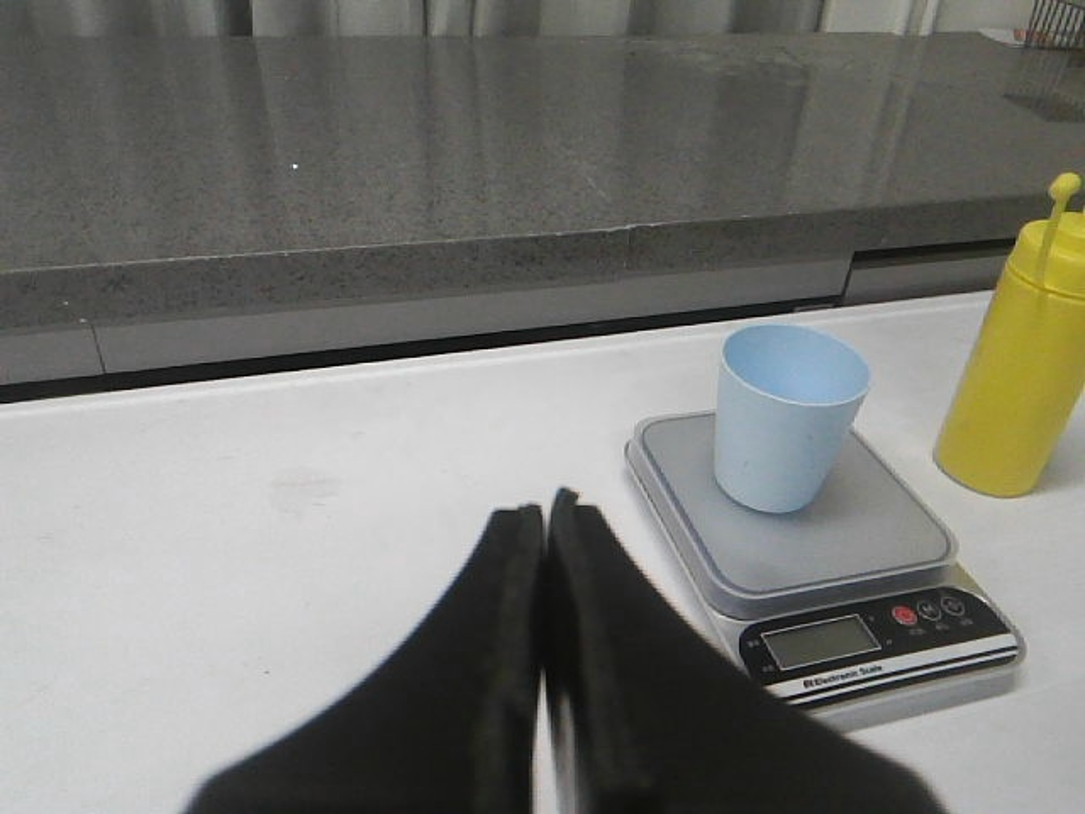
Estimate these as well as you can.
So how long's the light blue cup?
10.0 cm
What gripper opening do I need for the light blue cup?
6.6 cm
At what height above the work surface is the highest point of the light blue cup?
11.8 cm
